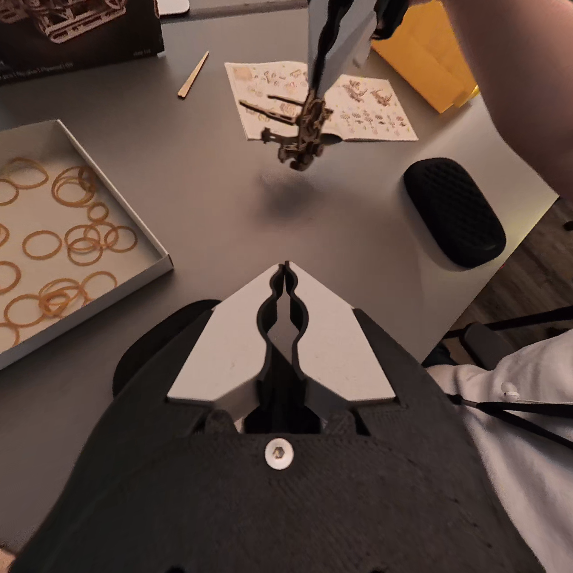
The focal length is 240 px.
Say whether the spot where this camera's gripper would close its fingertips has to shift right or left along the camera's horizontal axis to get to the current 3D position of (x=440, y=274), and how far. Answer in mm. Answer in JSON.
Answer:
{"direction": "right", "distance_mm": 216}

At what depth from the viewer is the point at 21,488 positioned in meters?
0.168

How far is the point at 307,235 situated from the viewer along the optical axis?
0.298 metres

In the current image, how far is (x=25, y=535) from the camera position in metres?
0.162

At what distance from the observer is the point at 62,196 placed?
0.768 feet

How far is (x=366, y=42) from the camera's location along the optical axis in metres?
0.221

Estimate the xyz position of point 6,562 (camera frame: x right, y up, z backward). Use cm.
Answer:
(-17.9, -17.7, -15.4)

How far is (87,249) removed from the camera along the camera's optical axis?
0.735 feet

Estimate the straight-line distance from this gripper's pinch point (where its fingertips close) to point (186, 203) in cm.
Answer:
17.8

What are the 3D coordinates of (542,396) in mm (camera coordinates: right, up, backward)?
(236, -101, -221)

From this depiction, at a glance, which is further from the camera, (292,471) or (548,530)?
(548,530)

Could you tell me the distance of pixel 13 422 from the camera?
0.177 metres

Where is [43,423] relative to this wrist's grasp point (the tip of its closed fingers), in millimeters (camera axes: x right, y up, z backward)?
(-183, -118, -29)

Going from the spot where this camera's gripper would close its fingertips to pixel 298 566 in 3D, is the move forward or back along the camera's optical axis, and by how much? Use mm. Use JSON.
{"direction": "back", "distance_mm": 115}

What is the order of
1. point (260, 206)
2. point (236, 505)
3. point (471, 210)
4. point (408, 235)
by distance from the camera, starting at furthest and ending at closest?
point (471, 210) > point (408, 235) > point (260, 206) > point (236, 505)

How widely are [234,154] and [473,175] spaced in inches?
16.62

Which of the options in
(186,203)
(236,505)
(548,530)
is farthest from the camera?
(186,203)

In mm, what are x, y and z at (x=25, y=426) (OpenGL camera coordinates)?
(-194, -104, -178)

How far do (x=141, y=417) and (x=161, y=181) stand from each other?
27.6cm

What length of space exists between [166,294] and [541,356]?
38.6cm

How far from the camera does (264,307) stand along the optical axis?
0.098m

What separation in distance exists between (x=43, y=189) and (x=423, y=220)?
0.459 metres

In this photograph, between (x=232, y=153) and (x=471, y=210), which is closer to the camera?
(x=232, y=153)

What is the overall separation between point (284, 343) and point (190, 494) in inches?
8.13

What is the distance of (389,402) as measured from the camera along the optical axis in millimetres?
64

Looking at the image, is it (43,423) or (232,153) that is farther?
(232,153)

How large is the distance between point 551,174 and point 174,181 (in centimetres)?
43.0
